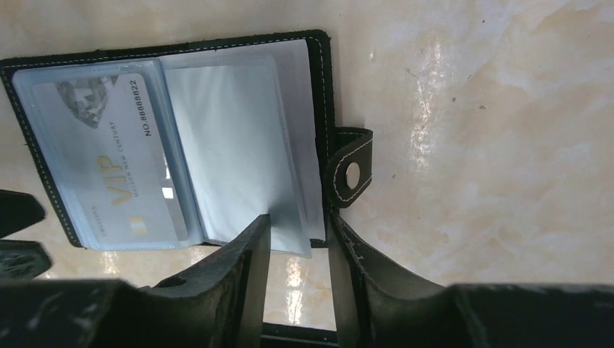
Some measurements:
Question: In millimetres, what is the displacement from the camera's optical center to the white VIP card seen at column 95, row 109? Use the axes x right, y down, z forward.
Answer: (-97, -31, 141)

